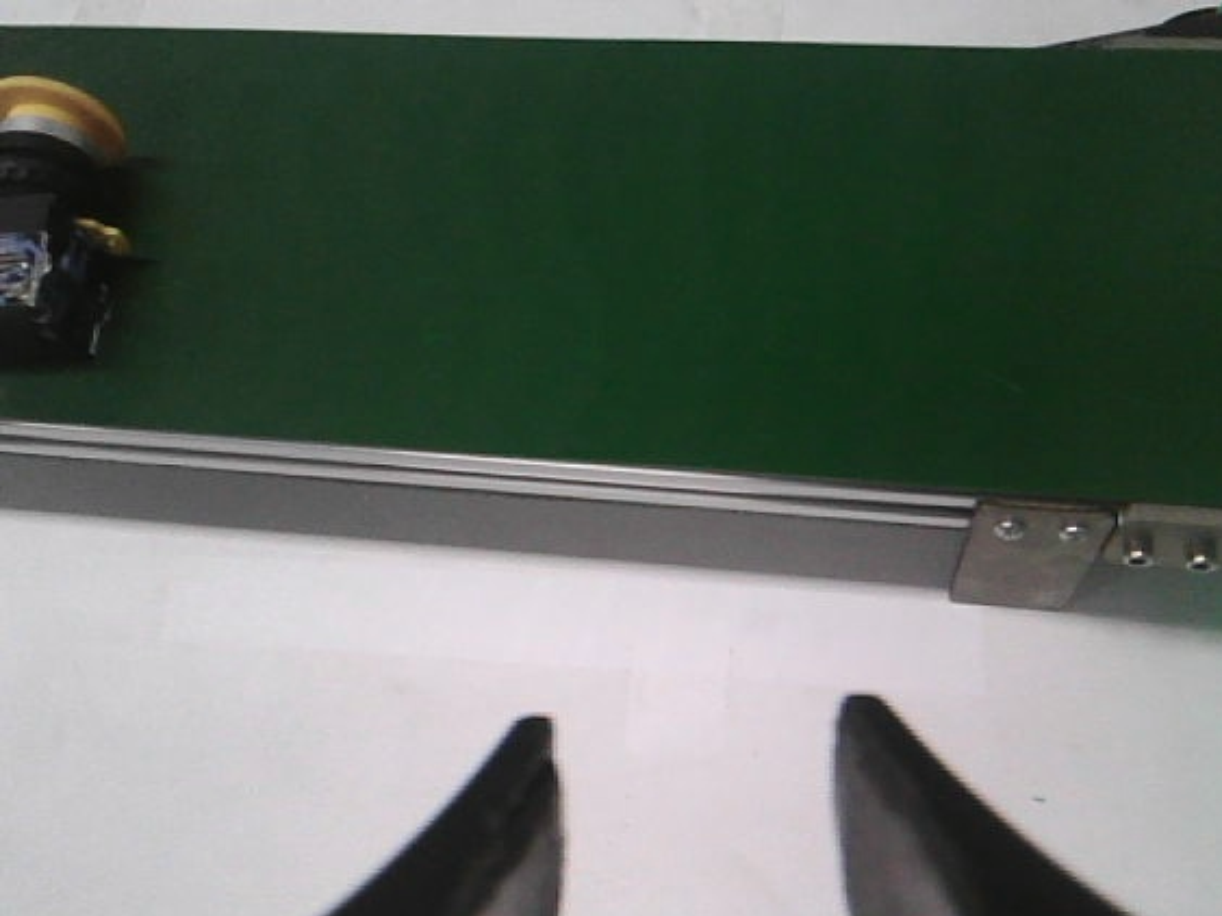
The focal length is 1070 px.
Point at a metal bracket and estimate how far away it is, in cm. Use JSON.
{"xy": [1029, 552], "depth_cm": 28.8}
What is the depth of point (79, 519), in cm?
36.6
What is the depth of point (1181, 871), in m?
0.291
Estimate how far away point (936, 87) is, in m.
0.322
